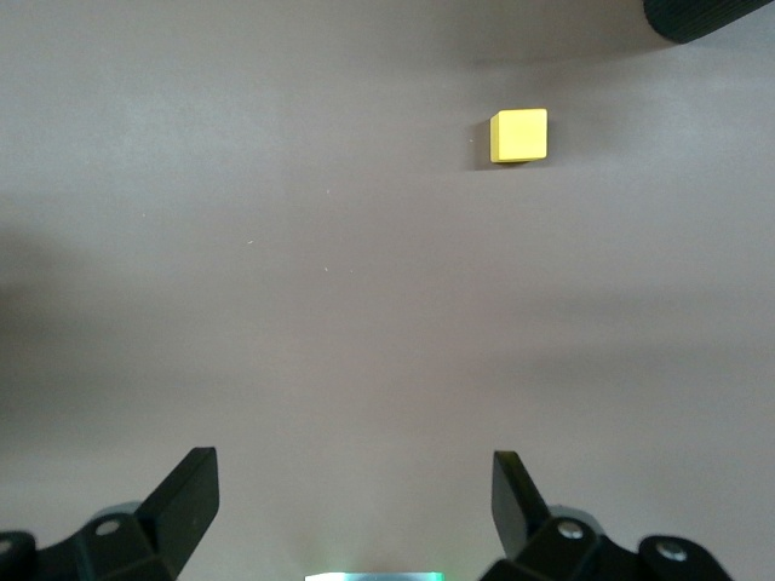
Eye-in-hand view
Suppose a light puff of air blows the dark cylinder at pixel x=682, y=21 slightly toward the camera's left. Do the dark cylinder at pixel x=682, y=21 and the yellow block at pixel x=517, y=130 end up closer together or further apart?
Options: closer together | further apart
closer together
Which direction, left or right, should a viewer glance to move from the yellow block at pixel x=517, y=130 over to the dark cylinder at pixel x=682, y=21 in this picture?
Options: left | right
right
